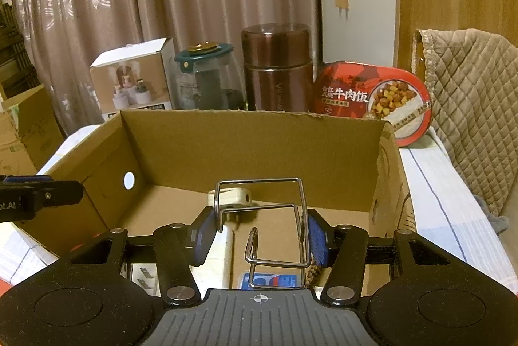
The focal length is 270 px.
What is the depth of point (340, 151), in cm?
27.9
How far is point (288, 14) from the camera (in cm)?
123.2
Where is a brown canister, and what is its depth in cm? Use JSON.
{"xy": [278, 63], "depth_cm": 39.5}
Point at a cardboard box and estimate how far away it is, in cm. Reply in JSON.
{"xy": [348, 166], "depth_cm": 28.6}
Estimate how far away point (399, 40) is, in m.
0.464
